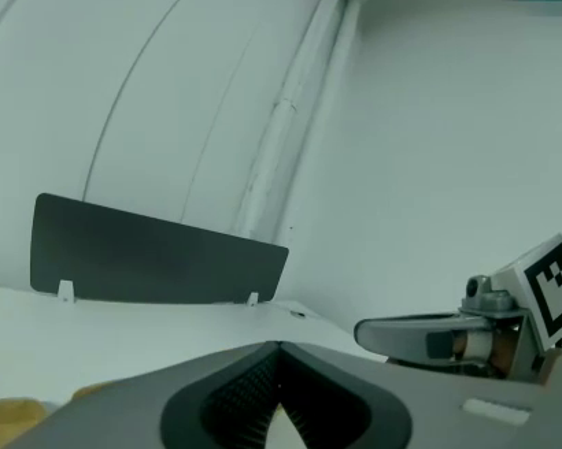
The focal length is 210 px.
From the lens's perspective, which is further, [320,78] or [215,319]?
[320,78]

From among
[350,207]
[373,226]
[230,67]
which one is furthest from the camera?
[350,207]

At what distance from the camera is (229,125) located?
0.697m

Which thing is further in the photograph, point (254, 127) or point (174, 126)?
point (254, 127)

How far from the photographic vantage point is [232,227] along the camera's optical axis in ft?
2.595

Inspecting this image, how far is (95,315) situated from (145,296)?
14.7 centimetres

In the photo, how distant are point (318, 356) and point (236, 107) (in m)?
0.806

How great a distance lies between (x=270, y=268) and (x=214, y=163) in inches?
17.34

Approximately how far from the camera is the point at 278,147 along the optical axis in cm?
74.6

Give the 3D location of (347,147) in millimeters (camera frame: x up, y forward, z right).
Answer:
(393, 995, 333)

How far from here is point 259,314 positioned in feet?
2.335

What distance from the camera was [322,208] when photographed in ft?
3.281

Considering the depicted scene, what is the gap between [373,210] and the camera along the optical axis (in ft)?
2.812

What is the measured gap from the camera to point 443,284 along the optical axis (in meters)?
0.630

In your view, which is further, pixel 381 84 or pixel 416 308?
pixel 381 84

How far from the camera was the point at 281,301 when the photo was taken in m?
0.913

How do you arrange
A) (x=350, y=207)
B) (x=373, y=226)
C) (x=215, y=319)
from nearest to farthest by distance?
1. (x=215, y=319)
2. (x=373, y=226)
3. (x=350, y=207)

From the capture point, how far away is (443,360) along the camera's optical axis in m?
0.108

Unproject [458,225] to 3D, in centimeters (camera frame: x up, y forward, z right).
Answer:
(0.8, 64.2, 66.4)

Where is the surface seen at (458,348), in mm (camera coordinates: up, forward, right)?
(-87, 107, 129)

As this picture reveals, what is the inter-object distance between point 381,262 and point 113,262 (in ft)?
2.974

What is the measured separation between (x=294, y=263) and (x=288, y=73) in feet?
2.823

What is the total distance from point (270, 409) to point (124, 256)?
523 mm
